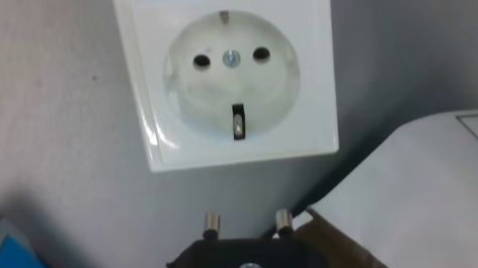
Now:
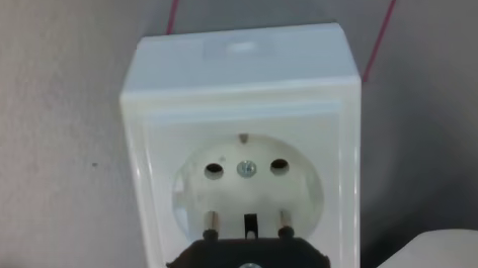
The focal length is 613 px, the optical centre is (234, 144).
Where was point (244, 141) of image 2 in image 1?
[225, 22]
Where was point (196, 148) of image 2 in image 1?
[182, 29]
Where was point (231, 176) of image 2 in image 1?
[217, 67]
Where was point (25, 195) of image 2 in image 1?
[32, 112]
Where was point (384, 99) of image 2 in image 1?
[360, 0]
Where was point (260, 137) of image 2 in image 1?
[240, 17]
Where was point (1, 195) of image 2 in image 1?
[9, 113]
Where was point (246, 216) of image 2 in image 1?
[234, 106]
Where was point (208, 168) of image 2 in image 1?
[196, 61]
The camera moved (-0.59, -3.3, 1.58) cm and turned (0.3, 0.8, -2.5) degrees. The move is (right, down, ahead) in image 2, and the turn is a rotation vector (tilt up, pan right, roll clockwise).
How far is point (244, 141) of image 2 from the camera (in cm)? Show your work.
In image 1: (225, 22)
Lens distortion: small
Without the rotation = (225, 22) rotated by (-0.3, -0.8, 2.5) degrees = (222, 25)
Parallax in y = 25 − 141 = -116 px
Pixels from centre = 25 − 144 = -119 px
Depth = (focal length × move down − pixels from centre × move ahead) ÷ parallax = (613 × (-3.3) − (-119) × 1.58) ÷ (-116) = (-2022.9 − (-188.02)) ÷ (-116) = -1834.88 ÷ (-116) = 15.8 cm
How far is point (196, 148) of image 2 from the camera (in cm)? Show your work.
In image 1: (182, 29)
Lens distortion: small
Without the rotation = (182, 29) rotated by (-0.3, -0.8, 2.5) degrees = (178, 30)
Parallax in y = 30 − 148 = -118 px
Pixels from centre = 30 − 144 = -114 px
Depth = (focal length × move down − pixels from centre × move ahead) ÷ parallax = (613 × (-3.3) − (-114) × 1.58) ÷ (-118) = (-2022.9 − (-180.12)) ÷ (-118) = -1842.78 ÷ (-118) = 15.6 cm
